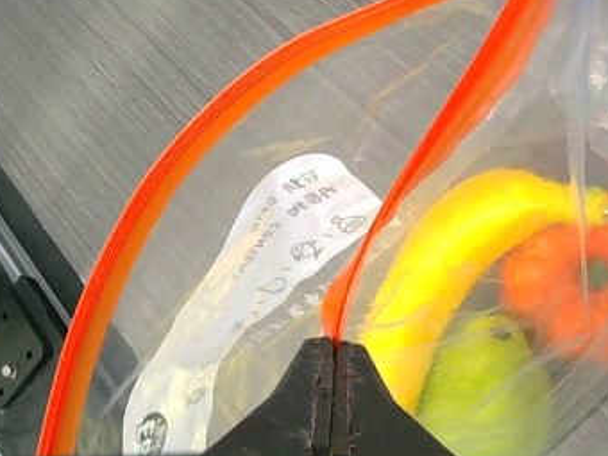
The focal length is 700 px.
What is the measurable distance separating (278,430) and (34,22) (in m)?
0.563

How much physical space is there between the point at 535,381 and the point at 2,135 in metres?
0.462

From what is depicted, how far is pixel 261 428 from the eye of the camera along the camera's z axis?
9.3 centimetres

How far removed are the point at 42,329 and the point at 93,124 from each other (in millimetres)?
155

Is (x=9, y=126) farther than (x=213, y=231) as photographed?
Yes

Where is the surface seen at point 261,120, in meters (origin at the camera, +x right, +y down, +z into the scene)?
(-0.027, -0.069, 0.461)

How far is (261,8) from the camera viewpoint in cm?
47.1

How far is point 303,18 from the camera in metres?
0.454

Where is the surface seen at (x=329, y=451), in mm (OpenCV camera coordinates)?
(3, 28, 86)

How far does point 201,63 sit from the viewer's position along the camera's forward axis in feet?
1.606

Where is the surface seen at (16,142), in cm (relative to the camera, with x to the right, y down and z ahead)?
(-22.5, -6.7, 57.1)

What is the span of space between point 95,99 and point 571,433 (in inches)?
15.77

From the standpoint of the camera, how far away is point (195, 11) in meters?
0.499

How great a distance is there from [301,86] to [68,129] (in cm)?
20.0

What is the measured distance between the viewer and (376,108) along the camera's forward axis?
1.387ft

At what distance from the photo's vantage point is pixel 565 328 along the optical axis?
0.298 meters

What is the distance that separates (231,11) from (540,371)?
31.4 centimetres

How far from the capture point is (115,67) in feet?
1.735

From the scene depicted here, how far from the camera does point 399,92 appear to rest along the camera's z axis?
0.416 m
